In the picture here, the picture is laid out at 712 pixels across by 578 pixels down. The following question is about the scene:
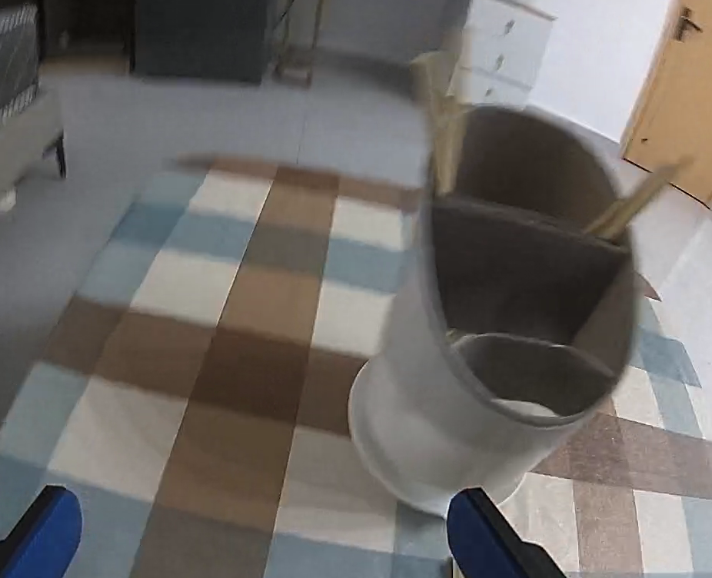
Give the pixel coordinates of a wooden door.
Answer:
(709,36)

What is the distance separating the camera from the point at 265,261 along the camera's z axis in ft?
1.18

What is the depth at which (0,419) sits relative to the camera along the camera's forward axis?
52.5 cm

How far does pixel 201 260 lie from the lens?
345mm

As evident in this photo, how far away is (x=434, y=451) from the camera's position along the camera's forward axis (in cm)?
19.9

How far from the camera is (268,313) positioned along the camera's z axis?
32.1 cm

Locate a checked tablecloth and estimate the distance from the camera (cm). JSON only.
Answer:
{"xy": [232, 320], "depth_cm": 30.7}

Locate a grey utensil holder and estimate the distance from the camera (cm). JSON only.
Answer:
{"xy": [486, 336], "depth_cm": 18.1}

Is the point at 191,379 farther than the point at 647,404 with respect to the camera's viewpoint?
No

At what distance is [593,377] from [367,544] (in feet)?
0.45

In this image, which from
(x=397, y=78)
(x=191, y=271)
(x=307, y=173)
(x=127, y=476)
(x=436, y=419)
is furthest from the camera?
(x=397, y=78)

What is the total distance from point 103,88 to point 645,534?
74.90 inches

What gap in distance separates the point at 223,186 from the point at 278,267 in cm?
12.5

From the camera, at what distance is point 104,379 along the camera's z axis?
249 mm

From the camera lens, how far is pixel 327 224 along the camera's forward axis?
41.5 centimetres

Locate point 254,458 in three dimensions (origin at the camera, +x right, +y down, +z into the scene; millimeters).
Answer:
(-53, 90, 238)

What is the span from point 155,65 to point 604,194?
5.818 feet

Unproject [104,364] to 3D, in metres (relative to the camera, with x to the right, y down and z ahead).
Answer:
(-0.151, 0.043, 0.256)

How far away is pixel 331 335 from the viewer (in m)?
0.32

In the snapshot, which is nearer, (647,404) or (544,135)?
(544,135)
